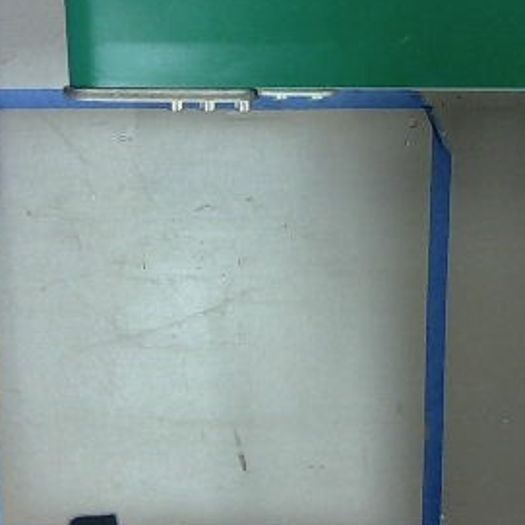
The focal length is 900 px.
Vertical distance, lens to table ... 44.4 cm
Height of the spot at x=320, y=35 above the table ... 7.1 cm
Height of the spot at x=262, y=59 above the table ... 7.1 cm
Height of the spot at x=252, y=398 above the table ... 0.0 cm
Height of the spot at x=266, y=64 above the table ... 7.1 cm
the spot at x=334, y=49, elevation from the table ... 7.1 cm
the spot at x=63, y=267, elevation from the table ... 0.0 cm
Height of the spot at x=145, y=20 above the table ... 7.1 cm
